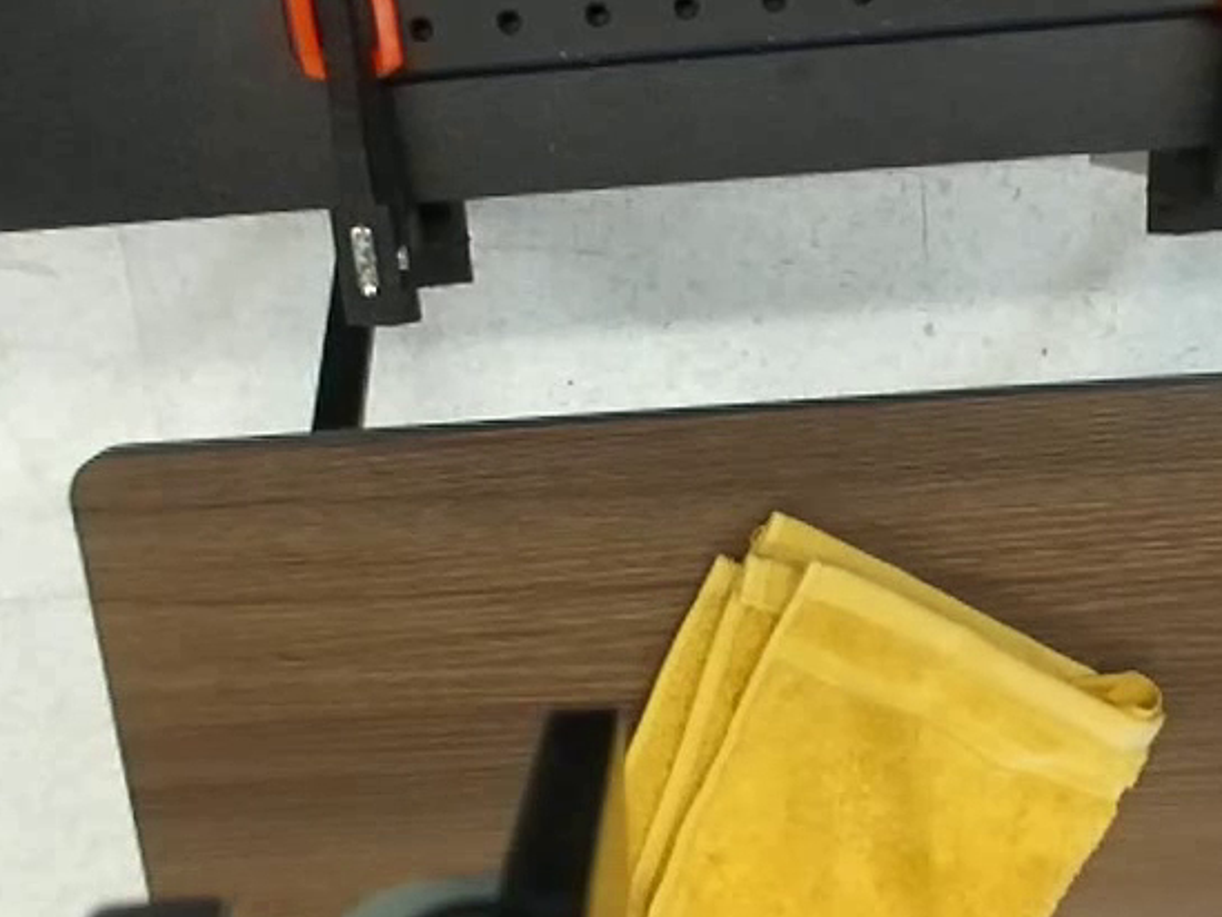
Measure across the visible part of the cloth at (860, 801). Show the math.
Real size ≈ 17.8 cm
Edges: (647, 705), (1067, 895)
Apparent size = √((1067 - 647)² + (895 - 705)²) = 461 px
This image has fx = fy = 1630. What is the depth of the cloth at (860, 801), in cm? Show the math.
Distance = focal length × real size / apparent size = 1630 × 17.8 / 461 = 62.9 cm
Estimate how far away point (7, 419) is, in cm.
130.6
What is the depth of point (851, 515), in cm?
58.8
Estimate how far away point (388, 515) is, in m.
0.584
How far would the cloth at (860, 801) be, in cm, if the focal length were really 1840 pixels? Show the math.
Distance = focal length × real size / apparent size = 1840 × 17.8 / 461 = 71.0 cm
